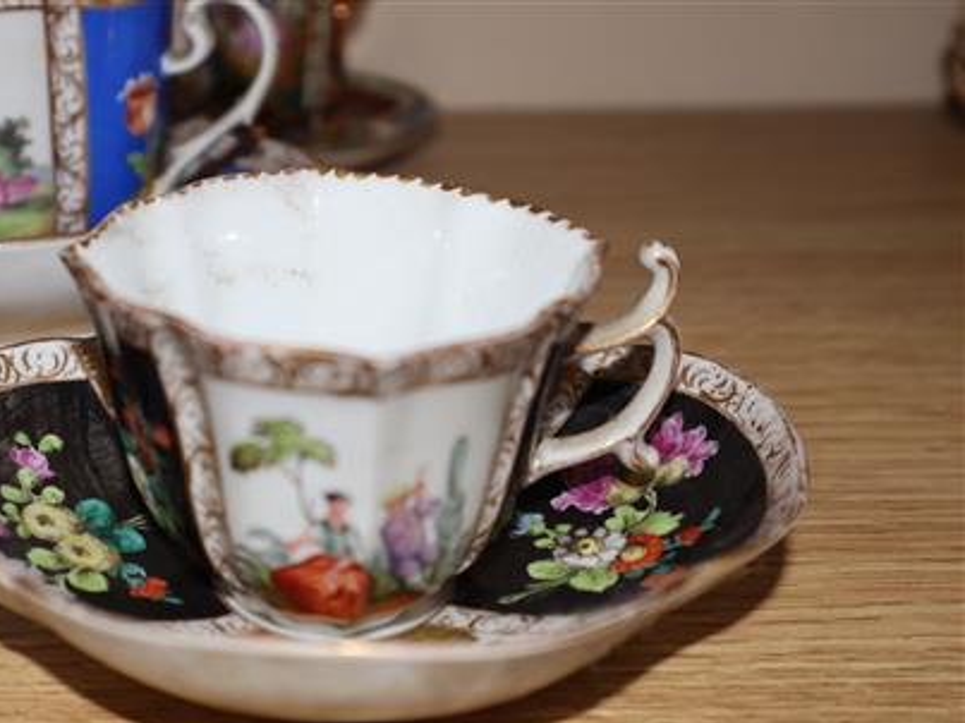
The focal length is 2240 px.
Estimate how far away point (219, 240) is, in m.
0.351
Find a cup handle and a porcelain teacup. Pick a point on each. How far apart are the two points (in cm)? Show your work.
Cup handle: pixel (652, 381), depth: about 33.5 cm
Porcelain teacup: pixel (348, 377), depth: about 29.0 cm
Difference in the image plane: about 4.6 cm
Depth difference = 33.5 - 29.0 = 4.5 cm
Total distance = sqrt(difference in the image plane^2 + depth difference^2) = sqrt(4.6^2 + 4.5^2) = 6.4 cm
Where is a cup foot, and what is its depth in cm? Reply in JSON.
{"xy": [336, 626], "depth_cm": 31.7}
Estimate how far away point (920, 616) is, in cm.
34.9
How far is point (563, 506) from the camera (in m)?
0.352
